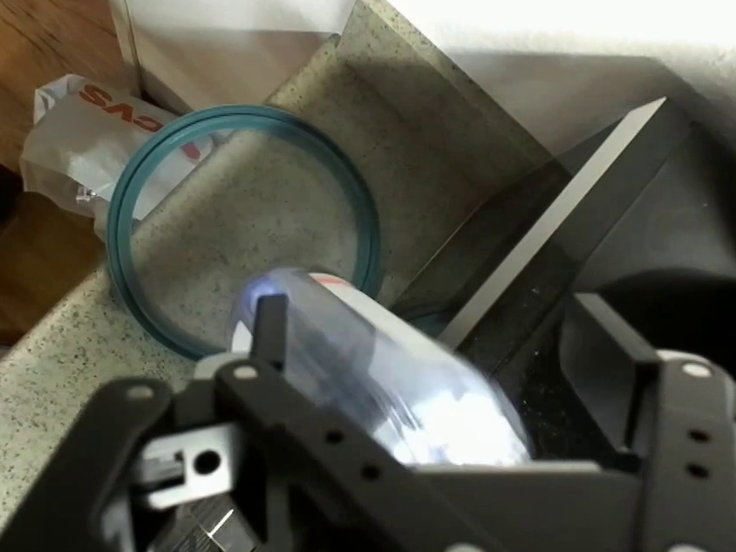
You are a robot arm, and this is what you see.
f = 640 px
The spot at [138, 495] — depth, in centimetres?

10.3

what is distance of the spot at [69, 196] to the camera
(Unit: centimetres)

118.4

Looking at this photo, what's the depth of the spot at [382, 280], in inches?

25.5

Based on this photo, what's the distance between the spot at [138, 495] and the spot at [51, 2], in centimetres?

170.0

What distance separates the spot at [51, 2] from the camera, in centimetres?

147.5

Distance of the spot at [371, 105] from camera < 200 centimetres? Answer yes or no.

Yes.

